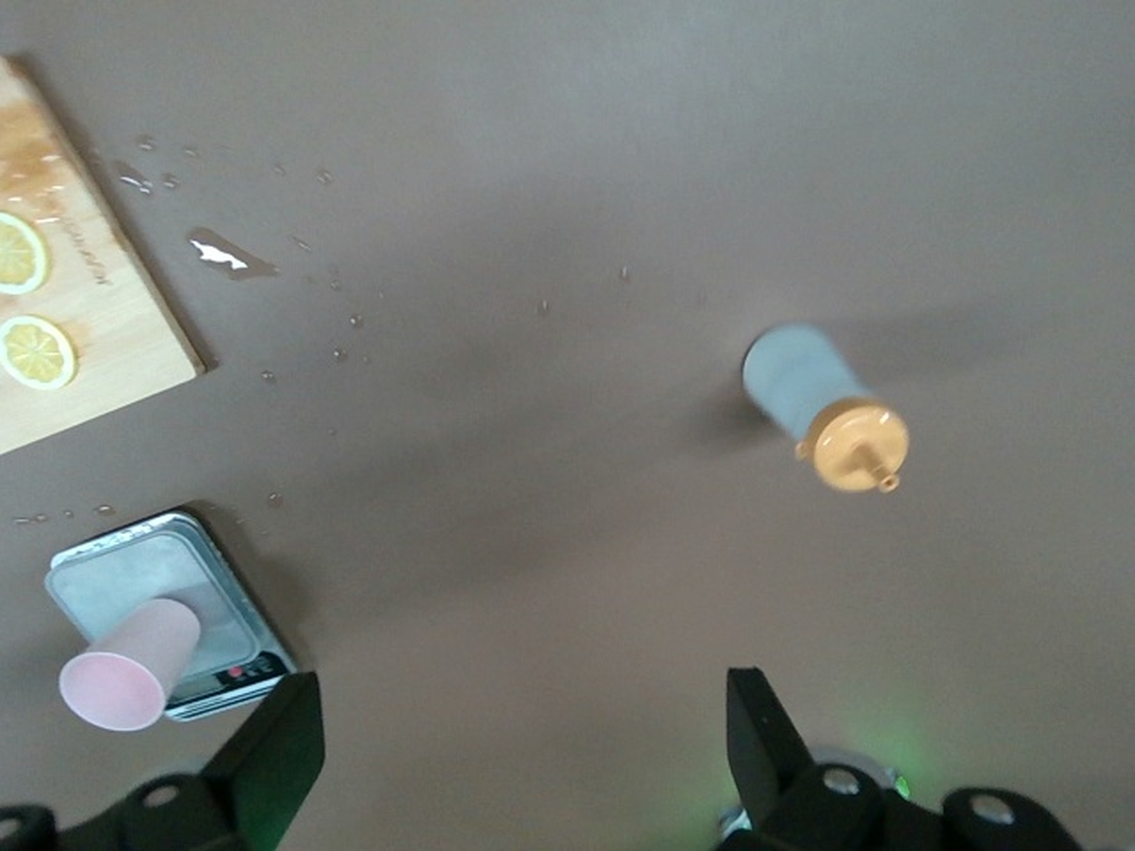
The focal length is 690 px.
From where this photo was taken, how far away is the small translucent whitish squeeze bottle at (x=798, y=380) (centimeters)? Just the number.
46.6
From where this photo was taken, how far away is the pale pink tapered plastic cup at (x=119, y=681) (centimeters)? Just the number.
51.1
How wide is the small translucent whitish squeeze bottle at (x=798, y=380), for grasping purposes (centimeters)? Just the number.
5.5
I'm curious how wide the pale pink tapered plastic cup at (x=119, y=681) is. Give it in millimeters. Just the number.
69
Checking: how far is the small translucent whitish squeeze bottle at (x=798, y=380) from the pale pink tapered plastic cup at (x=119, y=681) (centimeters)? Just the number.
54.4
